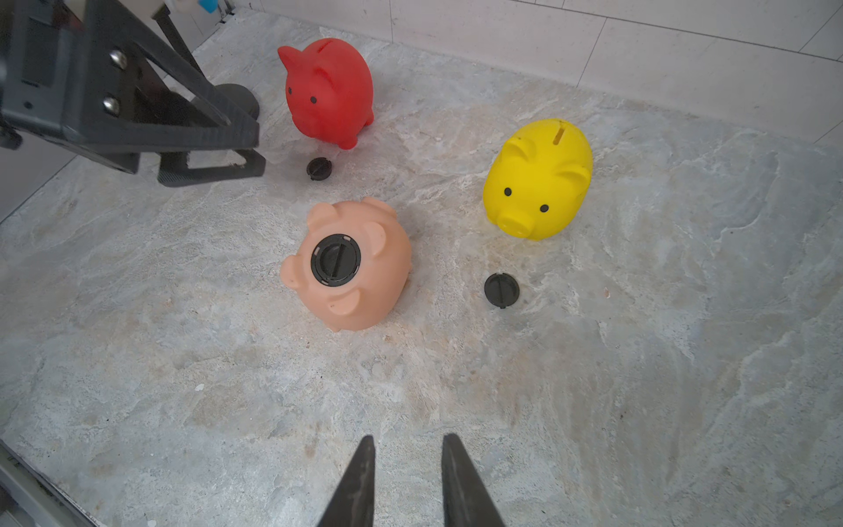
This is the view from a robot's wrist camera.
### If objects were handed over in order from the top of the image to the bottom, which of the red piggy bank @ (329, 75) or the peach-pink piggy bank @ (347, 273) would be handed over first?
the red piggy bank

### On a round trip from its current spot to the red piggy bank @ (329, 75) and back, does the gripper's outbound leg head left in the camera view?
yes

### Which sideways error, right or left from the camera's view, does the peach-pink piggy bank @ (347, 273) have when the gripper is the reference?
left

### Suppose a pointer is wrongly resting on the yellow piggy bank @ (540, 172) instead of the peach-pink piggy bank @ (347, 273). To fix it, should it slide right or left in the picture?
left

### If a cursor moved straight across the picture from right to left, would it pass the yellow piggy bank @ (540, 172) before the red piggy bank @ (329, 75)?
yes

